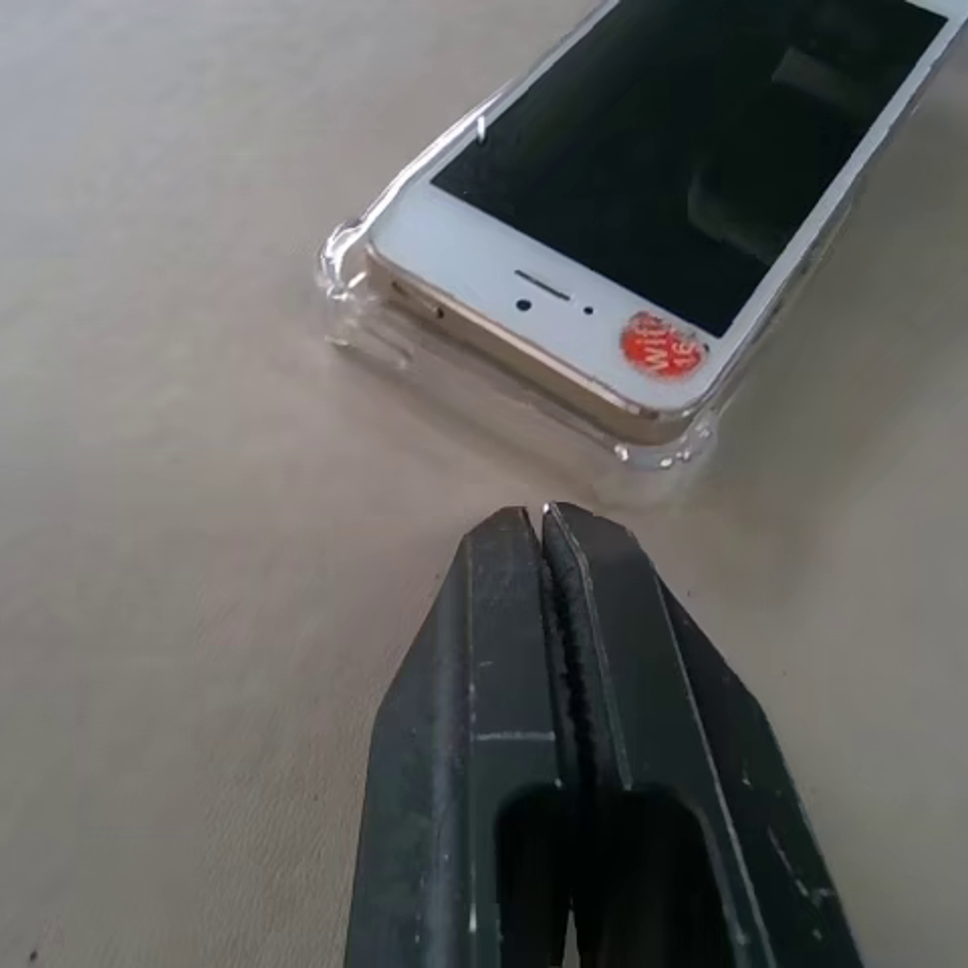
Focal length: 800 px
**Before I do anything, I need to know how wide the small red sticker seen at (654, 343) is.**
0.011 m

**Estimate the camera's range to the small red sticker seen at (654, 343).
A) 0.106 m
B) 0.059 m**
A

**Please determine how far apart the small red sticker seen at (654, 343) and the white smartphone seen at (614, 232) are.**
0.020 m

